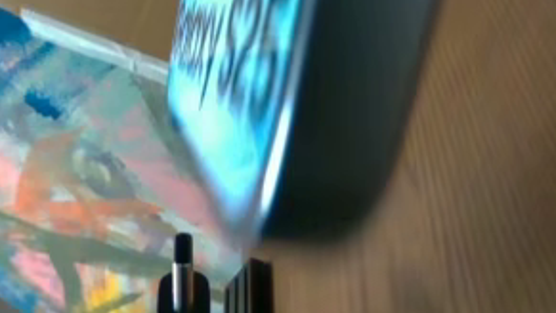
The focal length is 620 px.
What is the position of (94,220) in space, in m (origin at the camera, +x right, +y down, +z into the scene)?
(-0.339, 0.118, 1.110)

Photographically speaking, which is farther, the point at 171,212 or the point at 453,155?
the point at 171,212

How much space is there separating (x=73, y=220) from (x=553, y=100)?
3.025 feet

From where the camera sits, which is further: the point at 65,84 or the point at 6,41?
the point at 65,84

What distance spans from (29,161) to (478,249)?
0.835 m

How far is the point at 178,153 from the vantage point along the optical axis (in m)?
1.012

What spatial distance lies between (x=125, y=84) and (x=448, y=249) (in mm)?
646

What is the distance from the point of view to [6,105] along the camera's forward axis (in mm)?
932

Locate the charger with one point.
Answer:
[180,300]

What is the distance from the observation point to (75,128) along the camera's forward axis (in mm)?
968

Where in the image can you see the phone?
(325, 42)

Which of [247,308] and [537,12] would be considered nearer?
[537,12]

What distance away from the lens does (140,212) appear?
1.097m

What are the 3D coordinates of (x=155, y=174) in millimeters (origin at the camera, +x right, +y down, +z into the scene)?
(-209, 31, 1039)

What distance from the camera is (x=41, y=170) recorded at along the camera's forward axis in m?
1.023

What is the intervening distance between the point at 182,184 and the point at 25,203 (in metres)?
0.297

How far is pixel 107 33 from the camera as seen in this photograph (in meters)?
0.836

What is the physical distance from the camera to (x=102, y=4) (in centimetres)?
80.9

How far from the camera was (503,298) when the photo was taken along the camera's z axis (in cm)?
33.9
